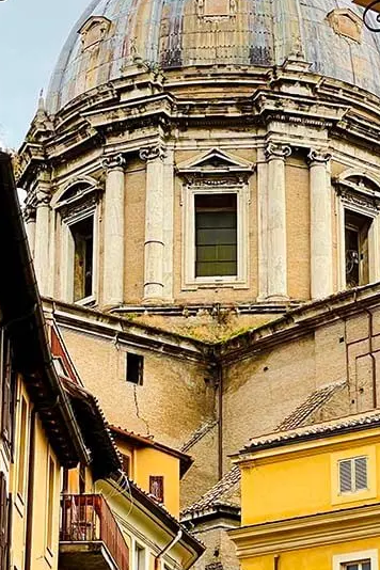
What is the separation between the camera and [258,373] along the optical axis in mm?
65959

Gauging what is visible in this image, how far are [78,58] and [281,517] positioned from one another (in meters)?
37.7

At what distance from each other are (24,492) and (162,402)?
38.6 metres

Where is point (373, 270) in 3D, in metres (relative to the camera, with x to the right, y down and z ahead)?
(7.14, -0.57, 74.19)

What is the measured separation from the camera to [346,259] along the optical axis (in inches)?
2930

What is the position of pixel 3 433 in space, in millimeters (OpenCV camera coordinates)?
(-2469, 1976, 25364)

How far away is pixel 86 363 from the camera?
211 feet

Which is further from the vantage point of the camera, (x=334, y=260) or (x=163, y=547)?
(x=334, y=260)

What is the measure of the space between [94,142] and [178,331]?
9789 mm

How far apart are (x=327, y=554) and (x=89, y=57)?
38.3 metres

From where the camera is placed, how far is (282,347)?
65.1m

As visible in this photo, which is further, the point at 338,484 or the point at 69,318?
the point at 69,318

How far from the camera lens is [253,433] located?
213ft

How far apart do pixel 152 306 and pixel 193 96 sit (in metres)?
8.90

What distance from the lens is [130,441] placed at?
46.3 metres

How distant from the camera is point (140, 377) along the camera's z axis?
6582cm

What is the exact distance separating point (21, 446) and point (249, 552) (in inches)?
668

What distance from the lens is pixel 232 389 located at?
220ft

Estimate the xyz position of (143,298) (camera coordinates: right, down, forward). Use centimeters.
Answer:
(-172, 50, 7091)

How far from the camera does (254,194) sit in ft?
238

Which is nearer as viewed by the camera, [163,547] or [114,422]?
[163,547]
